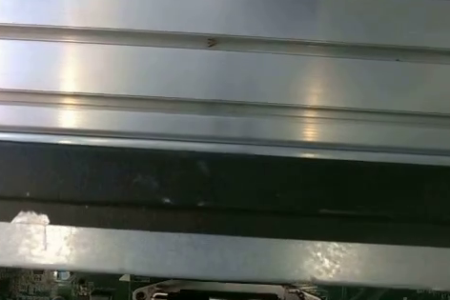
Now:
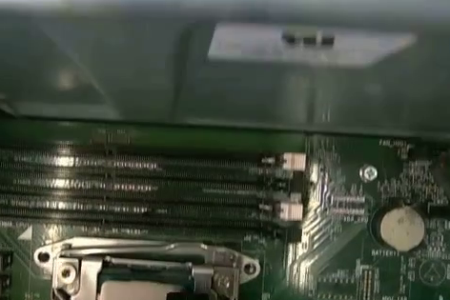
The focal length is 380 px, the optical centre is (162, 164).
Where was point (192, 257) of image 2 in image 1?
[267, 296]
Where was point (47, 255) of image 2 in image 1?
[143, 294]
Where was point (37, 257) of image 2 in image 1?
[135, 296]
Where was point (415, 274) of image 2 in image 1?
out of view
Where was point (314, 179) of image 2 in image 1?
hidden
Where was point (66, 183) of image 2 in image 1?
hidden
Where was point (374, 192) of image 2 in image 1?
hidden
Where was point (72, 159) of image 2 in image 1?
hidden
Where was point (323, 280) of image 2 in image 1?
out of view
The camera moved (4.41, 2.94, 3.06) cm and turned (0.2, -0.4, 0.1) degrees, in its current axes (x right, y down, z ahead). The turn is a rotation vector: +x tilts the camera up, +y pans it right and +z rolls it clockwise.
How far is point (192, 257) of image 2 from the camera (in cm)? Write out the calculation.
Match in image 1: (267, 296)
Lens distortion: small
Without the rotation = (267, 296) rotated by (-0.2, 0.4, -0.1) degrees = (270, 298)
Disparity in x = 270 - 192 = 78 px
Pixels from centre = 270 - 162 = 108 px
Depth = (focal length * move right - pixels from centre * move ahead) / disparity = (380 * 4.41 - 108 * 3.06) / 78 = (1675.8 - 330.48) / 78 = 1345.32 / 78 = 17.2 cm
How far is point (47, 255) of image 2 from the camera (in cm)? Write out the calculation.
Match in image 1: (143, 294)
Lens distortion: small
Without the rotation = (143, 294) rotated by (-0.2, 0.4, -0.1) degrees = (146, 295)
Disparity in x = 146 - 47 = 99 px
Pixels from centre = 146 - 162 = -16 px
Depth = (focal length * move right - pixels from centre * move ahead) / disparity = (380 * 4.41 - (-16) * 3.06) / 99 = (1675.8 - (-48.96)) / 99 = 1724.76 / 99 = 17.4 cm
